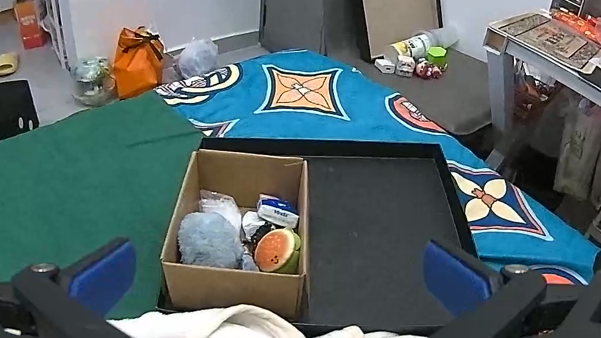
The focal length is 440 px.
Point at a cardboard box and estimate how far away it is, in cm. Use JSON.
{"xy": [244, 176], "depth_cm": 62.0}
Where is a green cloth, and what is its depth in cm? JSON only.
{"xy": [50, 195], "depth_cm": 66.8}
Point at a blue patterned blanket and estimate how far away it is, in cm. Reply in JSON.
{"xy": [296, 96], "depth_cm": 93.6}
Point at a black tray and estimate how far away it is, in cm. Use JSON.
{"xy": [379, 200], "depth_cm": 68.5}
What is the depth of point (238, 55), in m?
2.120
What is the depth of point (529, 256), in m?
0.585
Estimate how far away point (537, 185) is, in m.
1.011
